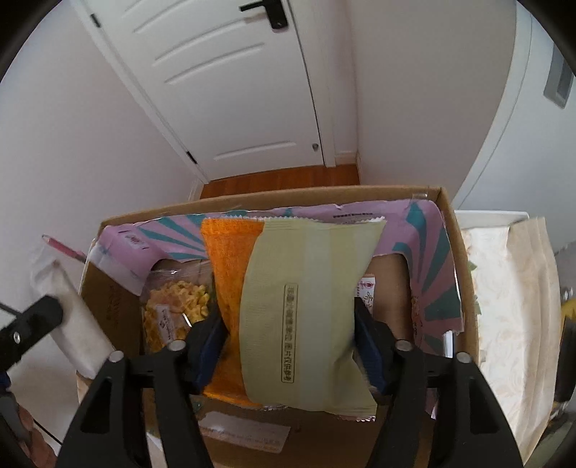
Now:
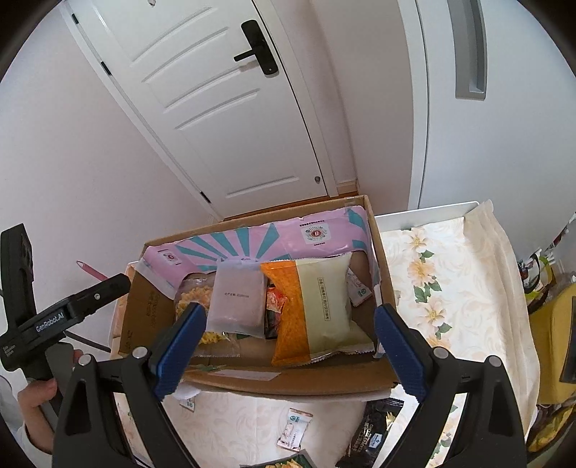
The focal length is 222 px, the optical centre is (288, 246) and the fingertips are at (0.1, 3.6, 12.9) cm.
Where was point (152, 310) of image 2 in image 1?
[114, 311]
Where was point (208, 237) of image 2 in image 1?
[182, 219]
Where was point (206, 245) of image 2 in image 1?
[179, 229]
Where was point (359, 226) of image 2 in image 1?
[414, 226]
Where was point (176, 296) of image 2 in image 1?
[143, 292]
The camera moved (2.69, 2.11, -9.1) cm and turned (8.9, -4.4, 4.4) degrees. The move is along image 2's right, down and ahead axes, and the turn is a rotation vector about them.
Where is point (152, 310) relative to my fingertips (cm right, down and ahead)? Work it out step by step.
In image 1: (114, 311)
Lens distortion: too large to triangulate
Estimated depth ≈ 27.1 cm
Right of the camera ≈ -19.9 cm
Down from the camera ≈ 9.4 cm
From the fingertips = (right, down, depth) - fingertips = (-19.9, 9.4, 27.1) - (0.1, 3.6, 12.9) = (-20.0, 5.8, 14.2) cm
Between the fingers? no
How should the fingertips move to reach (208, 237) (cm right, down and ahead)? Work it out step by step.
In image 1: (182, 219)
Lens distortion: small
Without the rotation = (182, 219) rotated by (-8.9, 4.4, -4.4) degrees = (202, 261)
Shift in y = 261 - 237 = 24 px
Pixels from centre = 261 - 246 = 15 px
Depth = (focal length × move down - pixels from centre × move ahead) / shift = (222 × 2.11 - 15 × (-9.1)) / 24 = (468.42 - (-136.5)) / 24 = 604.92 / 24 = 25.2 cm
Right of the camera ≈ -9.5 cm
Down from the camera ≈ -1.0 cm
From the fingertips = (right, down, depth) - fingertips = (-9.5, -1.0, 25.2) - (0.1, 3.6, 12.9) = (-9.6, -4.6, 12.3) cm
Between the fingers? no
